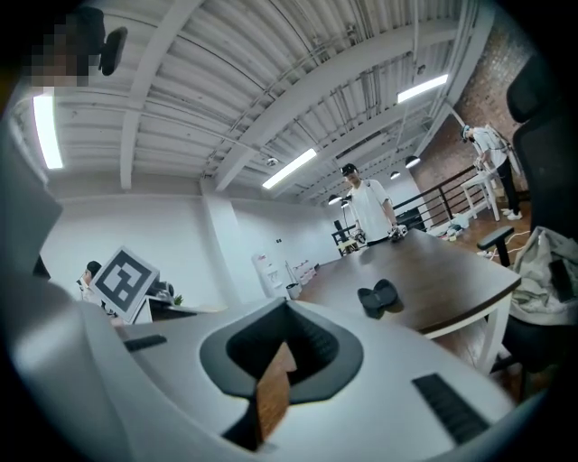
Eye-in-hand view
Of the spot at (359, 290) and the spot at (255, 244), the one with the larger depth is the spot at (255, 244).
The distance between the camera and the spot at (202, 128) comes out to 4 feet.
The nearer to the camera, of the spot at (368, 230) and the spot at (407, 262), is the spot at (407, 262).
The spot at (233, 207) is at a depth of 10 feet.
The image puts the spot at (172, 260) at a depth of 5 feet.
